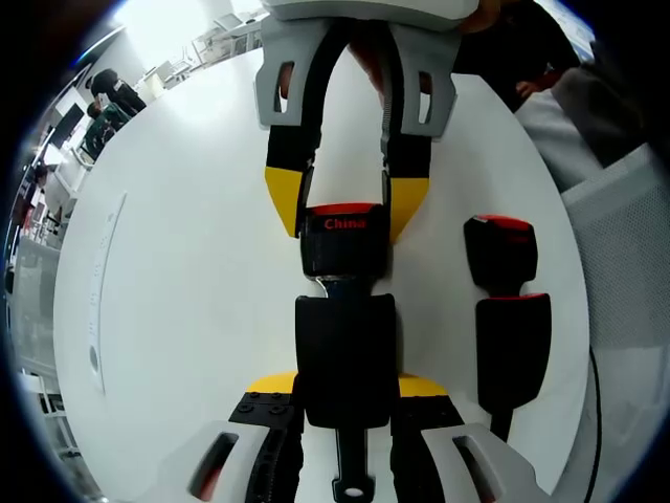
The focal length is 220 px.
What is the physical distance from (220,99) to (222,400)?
374 millimetres

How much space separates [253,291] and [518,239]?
0.18m

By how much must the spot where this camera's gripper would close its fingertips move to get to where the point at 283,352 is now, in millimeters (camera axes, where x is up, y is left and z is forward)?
(4, 43, 15)

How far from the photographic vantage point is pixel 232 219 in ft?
0.52

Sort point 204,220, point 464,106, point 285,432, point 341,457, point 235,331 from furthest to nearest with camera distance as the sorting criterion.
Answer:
point 464,106 > point 204,220 > point 235,331 > point 341,457 > point 285,432

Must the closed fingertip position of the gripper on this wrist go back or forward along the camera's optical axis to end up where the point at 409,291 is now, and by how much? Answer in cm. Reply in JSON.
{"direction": "forward", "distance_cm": 2.0}

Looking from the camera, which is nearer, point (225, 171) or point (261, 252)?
point (261, 252)

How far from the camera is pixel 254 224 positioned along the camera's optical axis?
0.15 metres

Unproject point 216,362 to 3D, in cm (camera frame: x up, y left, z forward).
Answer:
(-6.9, 9.3, 13.1)

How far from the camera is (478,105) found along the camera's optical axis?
0.604 feet

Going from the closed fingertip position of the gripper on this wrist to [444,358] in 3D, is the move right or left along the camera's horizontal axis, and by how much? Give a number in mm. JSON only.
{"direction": "right", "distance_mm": 60}

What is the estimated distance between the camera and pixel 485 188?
0.15m

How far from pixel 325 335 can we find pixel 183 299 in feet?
0.42

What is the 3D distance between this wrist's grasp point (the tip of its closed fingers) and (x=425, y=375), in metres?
0.05

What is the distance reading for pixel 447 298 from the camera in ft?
0.43

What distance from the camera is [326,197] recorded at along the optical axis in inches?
6.16

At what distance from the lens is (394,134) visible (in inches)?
3.74

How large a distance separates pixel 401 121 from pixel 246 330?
0.15 metres

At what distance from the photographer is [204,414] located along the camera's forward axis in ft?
0.39

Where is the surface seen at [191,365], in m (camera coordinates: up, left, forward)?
(-0.076, 0.120, 0.131)

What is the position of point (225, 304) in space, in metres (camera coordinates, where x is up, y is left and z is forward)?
(-0.027, 0.085, 0.142)

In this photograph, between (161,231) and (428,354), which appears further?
(161,231)

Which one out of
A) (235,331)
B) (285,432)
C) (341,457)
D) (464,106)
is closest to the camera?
(285,432)

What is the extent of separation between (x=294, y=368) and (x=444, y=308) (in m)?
0.10

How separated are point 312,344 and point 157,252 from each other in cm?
18.3

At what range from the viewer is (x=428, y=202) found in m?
0.15
